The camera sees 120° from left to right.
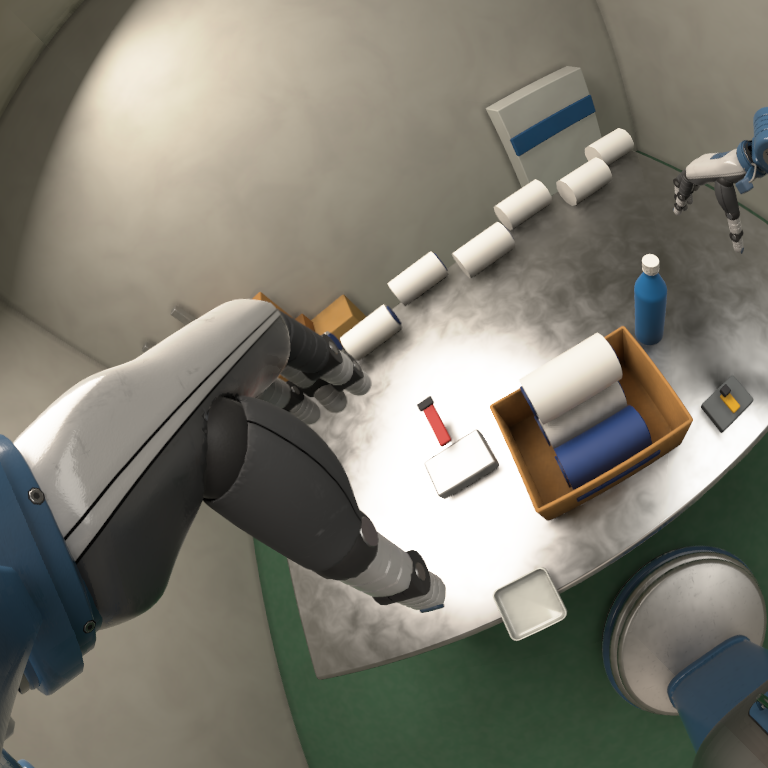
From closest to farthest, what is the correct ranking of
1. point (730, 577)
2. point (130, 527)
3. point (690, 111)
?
point (130, 527)
point (730, 577)
point (690, 111)

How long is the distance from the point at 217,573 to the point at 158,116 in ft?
7.785

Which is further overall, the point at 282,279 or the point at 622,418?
the point at 282,279

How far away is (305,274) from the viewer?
6.426 ft

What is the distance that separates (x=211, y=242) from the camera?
163.8 cm

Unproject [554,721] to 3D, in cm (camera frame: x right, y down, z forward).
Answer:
(65.8, 130.3, 87.2)

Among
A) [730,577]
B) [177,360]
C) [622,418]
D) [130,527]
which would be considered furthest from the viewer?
[730,577]

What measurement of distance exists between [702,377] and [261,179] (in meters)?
1.833

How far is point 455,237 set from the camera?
206.8 cm

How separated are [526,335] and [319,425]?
62.3cm

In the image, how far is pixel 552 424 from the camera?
593 millimetres

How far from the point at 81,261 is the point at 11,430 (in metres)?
0.939

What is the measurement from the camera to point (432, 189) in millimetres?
1802

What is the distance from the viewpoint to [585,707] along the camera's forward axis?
2.770 feet

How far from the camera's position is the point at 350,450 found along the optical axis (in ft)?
3.103

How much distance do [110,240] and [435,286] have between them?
1643mm

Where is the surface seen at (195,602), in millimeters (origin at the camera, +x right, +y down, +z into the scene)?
(-992, 1150, 1511)

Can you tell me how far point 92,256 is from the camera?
140.7 cm

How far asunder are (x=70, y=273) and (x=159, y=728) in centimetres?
226.7

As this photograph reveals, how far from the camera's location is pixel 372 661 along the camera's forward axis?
634mm

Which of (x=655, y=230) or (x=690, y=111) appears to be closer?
(x=655, y=230)

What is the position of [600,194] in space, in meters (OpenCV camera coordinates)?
(0.644, -0.564, 0.856)
